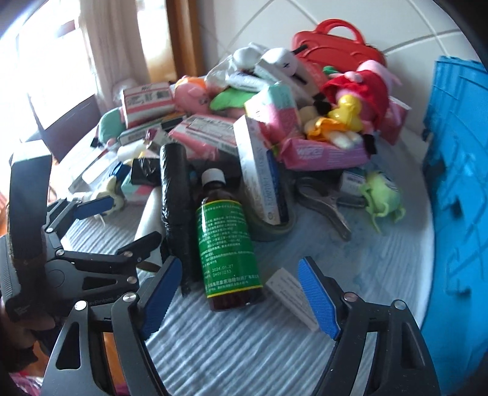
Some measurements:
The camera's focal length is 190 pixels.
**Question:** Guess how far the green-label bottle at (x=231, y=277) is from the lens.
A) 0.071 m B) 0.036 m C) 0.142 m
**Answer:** C)

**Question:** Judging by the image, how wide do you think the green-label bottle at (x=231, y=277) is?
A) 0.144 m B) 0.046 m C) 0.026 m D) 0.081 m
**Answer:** B)

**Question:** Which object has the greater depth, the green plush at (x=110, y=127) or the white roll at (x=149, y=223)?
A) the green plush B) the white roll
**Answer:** A)

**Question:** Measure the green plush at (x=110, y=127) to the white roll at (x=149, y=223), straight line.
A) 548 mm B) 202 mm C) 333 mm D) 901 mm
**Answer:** C)

